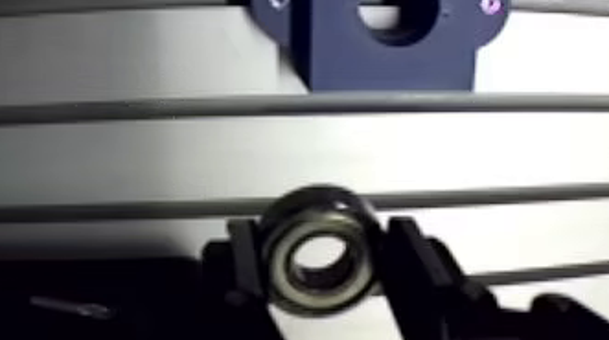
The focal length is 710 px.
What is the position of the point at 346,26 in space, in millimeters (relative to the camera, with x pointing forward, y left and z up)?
(284, -18, 58)

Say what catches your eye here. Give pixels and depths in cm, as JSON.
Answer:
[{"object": "bearing", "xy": [317, 208], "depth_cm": 17.6}]

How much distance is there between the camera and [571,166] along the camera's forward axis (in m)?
0.358

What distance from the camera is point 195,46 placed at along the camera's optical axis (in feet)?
0.985

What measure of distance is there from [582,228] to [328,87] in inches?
7.17

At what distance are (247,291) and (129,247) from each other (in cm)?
20.7

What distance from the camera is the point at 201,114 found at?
31.6cm

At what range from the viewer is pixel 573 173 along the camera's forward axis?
0.359 meters

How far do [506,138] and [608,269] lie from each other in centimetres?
12.1

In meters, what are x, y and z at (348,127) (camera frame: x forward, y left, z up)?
(0.327, -0.020, 0.019)

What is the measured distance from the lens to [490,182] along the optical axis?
0.352 metres

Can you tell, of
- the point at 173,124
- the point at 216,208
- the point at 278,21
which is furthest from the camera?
the point at 216,208

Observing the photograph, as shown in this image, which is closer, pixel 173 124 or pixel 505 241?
pixel 173 124

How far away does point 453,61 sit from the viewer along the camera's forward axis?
11.72 inches

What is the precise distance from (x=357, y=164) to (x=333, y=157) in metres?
0.012

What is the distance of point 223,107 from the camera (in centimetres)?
31.9

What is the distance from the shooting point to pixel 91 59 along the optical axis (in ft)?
0.963

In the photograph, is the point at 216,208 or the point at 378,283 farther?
the point at 216,208
